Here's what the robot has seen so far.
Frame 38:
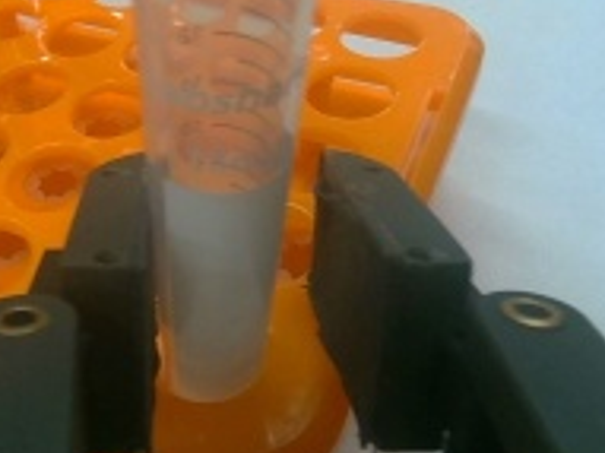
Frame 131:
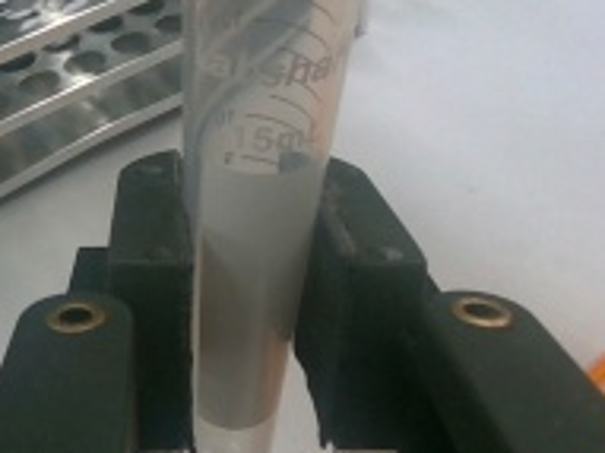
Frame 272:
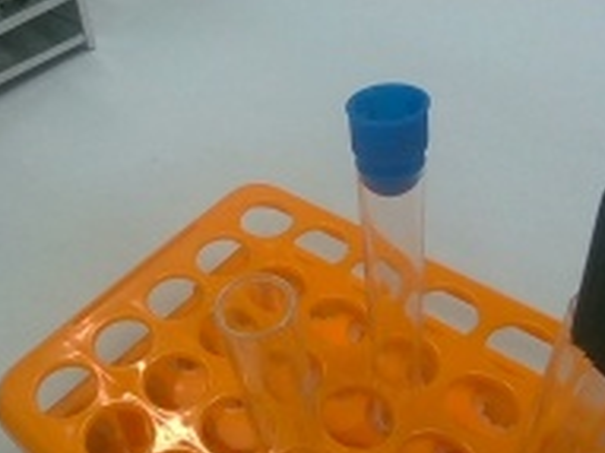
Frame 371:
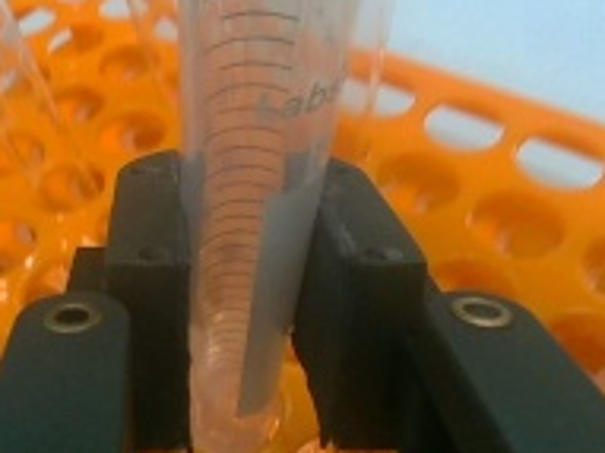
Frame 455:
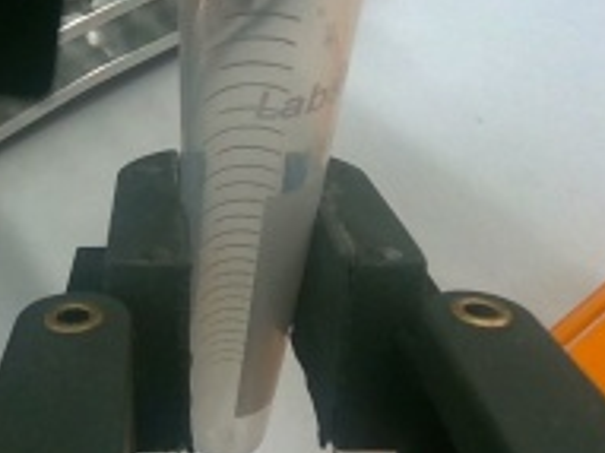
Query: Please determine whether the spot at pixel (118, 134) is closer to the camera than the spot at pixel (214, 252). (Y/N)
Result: N
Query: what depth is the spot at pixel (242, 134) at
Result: 7.4 centimeters
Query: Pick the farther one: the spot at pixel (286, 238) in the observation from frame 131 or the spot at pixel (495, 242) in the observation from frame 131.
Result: the spot at pixel (495, 242) in the observation from frame 131
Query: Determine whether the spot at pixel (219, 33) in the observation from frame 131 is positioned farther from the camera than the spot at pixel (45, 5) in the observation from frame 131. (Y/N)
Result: N
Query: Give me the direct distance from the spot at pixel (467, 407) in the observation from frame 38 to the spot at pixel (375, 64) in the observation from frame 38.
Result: 9.4 centimeters
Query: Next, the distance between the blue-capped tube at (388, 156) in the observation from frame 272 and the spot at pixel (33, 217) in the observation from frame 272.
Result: 22.2 centimeters
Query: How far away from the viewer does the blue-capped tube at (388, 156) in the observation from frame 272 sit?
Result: 14.3 centimeters
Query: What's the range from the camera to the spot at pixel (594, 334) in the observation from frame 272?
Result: 9.0 centimeters
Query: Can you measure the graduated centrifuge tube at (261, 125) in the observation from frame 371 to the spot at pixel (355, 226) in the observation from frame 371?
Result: 1.8 centimeters
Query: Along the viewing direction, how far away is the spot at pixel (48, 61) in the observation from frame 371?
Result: 19.1 centimeters
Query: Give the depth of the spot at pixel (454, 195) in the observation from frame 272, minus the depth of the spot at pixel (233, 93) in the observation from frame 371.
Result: 25.2 centimeters
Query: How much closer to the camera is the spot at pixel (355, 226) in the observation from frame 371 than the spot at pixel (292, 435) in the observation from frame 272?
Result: 6.6 centimeters
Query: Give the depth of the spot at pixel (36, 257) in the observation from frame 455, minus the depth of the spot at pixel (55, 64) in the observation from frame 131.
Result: -4.8 centimeters
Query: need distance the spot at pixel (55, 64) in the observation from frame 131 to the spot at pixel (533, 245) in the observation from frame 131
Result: 20.9 centimeters
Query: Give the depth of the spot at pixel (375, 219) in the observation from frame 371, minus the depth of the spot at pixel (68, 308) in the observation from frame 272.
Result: -18.6 centimeters
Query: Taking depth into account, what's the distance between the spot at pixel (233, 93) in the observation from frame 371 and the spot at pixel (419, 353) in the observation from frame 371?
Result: 3.4 centimeters
